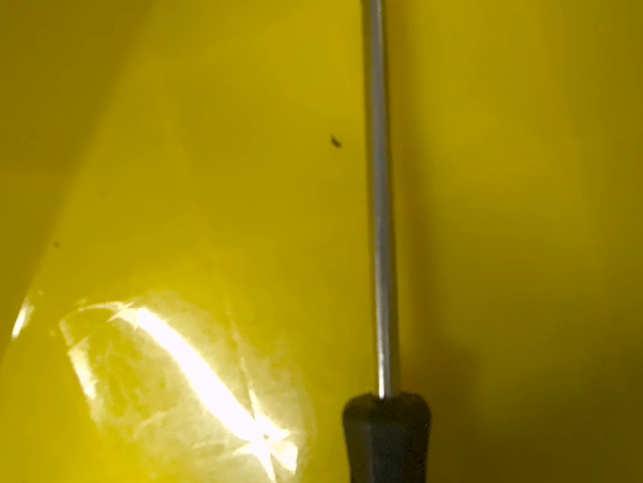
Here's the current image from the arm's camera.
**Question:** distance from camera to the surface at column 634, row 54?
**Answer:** about 9.5 centimetres

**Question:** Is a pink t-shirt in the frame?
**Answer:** no

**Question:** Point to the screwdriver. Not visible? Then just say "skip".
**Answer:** column 381, row 182

